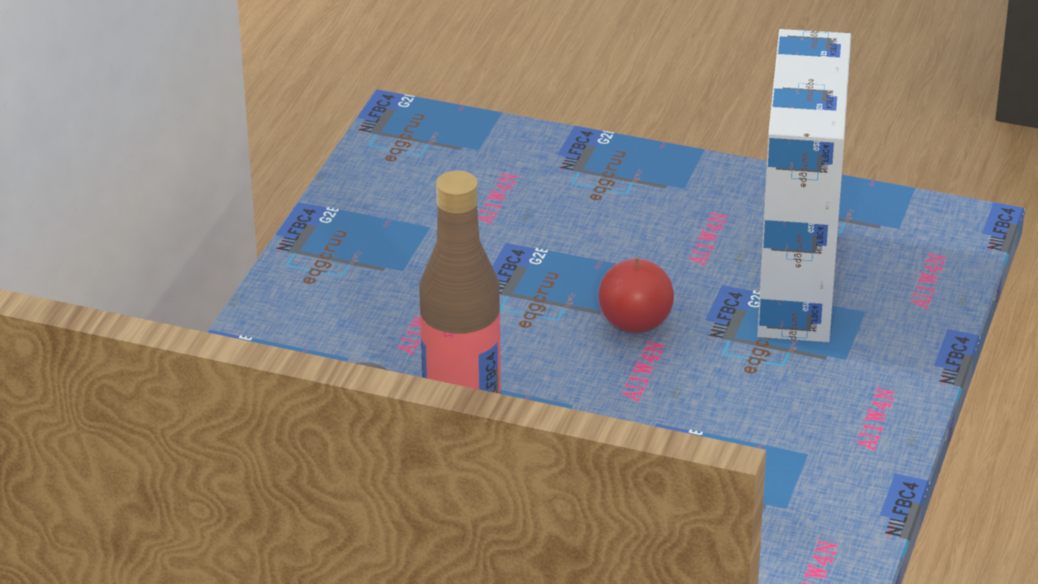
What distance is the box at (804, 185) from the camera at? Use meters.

~2.22 m

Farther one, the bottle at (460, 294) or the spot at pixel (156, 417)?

The bottle at (460, 294)

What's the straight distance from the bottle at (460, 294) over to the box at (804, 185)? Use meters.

~0.30 m

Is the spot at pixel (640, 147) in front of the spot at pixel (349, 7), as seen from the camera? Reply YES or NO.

YES

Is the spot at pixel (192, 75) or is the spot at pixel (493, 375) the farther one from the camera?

The spot at pixel (192, 75)

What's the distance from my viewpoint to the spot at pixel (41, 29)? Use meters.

~2.25 m

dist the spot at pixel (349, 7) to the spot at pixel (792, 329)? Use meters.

~2.29 m

